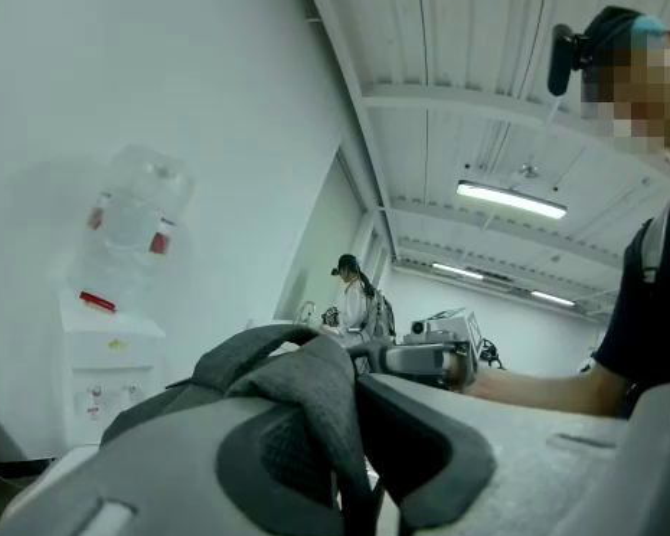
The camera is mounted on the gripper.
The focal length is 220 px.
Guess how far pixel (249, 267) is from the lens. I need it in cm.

Somewhere near 129.1 cm.

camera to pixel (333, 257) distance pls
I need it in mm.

2797 mm or so.

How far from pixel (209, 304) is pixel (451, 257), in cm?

450.0 cm or so.

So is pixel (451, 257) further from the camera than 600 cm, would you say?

no

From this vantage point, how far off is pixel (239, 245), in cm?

That's 118.6 cm.

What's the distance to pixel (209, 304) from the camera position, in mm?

It's about 1070 mm away.

